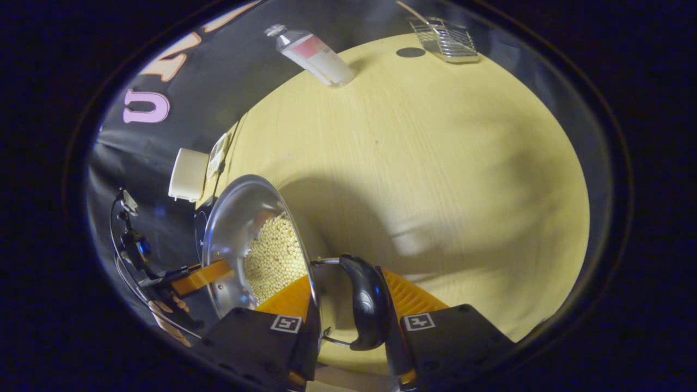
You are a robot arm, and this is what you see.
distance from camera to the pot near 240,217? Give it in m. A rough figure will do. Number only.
0.23

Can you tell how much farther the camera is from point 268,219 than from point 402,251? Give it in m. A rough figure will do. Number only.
0.07

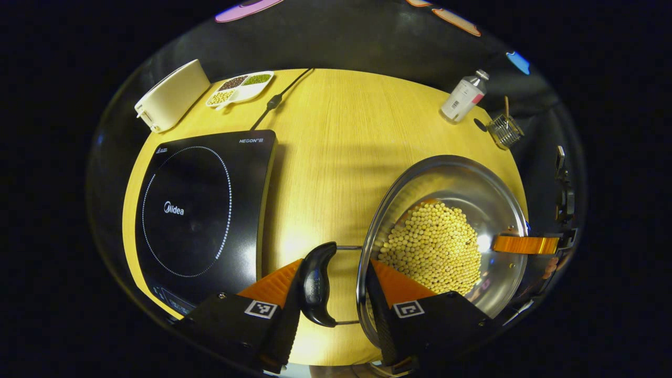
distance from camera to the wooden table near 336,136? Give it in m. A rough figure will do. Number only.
0.24

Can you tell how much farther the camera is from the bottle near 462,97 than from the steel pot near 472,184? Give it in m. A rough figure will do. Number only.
0.04

